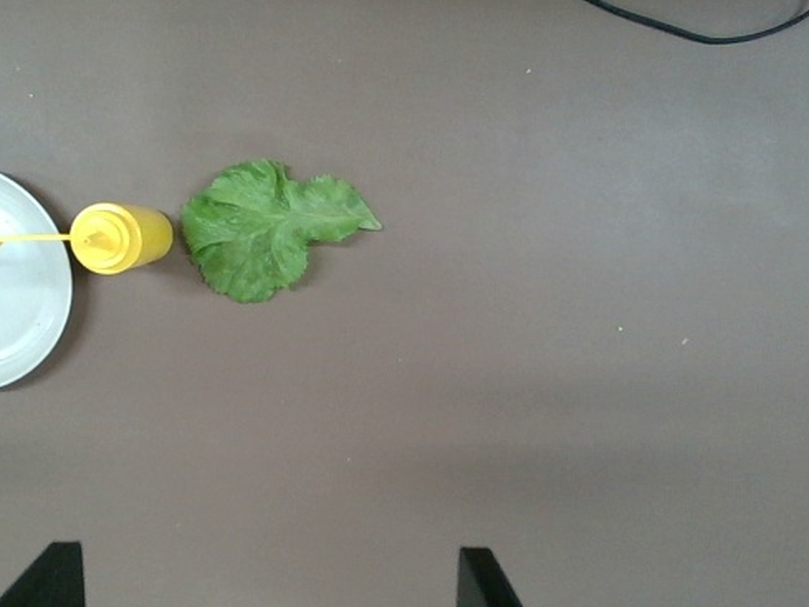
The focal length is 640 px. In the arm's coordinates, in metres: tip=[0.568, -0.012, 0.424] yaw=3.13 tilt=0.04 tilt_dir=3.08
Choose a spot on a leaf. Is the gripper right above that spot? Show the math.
Leaf: at (250, 227)
Spot straight below the gripper: (285, 339)
Gap right in the image ~ -0.028 m
Gap up in the image ~ 0.101 m
Image right, in the arm's axes = (cos(yaw), sin(yaw)) = (cos(3.13), sin(3.13)) = (-1.000, 0.012)
Image up, in the arm's axes = (-sin(yaw), cos(yaw)) = (-0.012, -1.000)
Move = gap right * image right + gap up * image up = -0.028 * (-1.000, 0.012) + 0.101 * (-0.012, -1.000) = (0.027, -0.101) m
New position = tip + move = (0.568, -0.012) + (0.027, -0.101) = (0.595, -0.113) m
Distance to move = sqrt(0.027**2 + (-0.101)**2) = 0.105 m
Lined up (within 0.02 m)? 0.105 >= 0.02, so no
